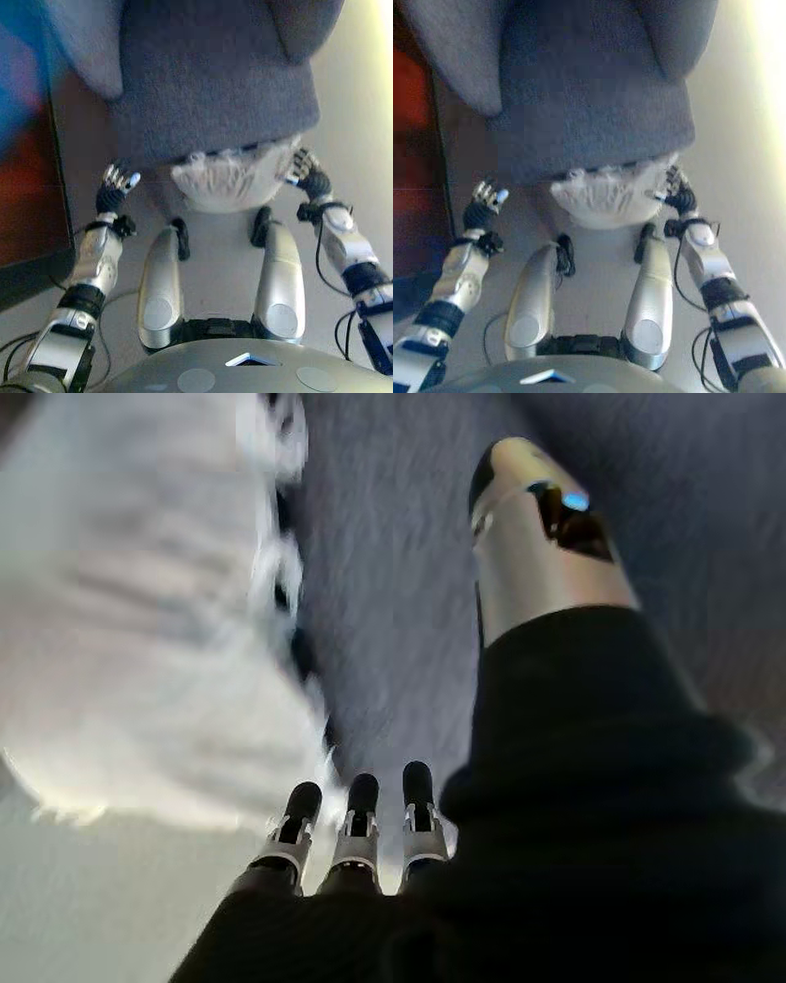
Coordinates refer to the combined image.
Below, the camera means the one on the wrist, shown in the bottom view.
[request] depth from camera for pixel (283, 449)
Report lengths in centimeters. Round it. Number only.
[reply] 25
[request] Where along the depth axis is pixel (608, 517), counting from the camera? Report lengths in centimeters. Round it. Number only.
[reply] 62
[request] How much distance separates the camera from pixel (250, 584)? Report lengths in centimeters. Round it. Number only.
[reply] 22
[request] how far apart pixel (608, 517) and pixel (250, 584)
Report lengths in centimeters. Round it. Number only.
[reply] 64
